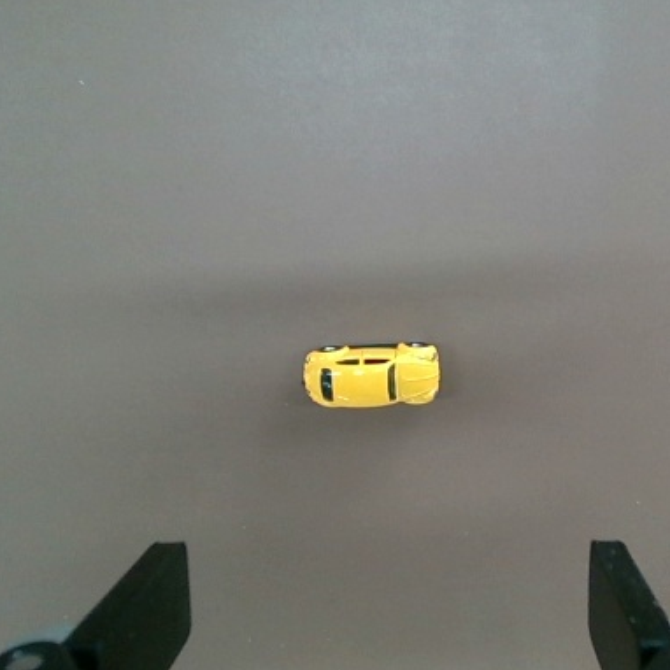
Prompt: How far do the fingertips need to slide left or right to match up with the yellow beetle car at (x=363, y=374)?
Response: For the yellow beetle car at (x=363, y=374): 0.043 meters to the left.

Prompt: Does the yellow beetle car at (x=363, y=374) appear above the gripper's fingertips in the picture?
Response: Yes.

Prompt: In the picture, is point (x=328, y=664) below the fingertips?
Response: Yes.

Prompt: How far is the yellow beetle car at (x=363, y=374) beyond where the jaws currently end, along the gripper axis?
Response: Still 0.347 meters.

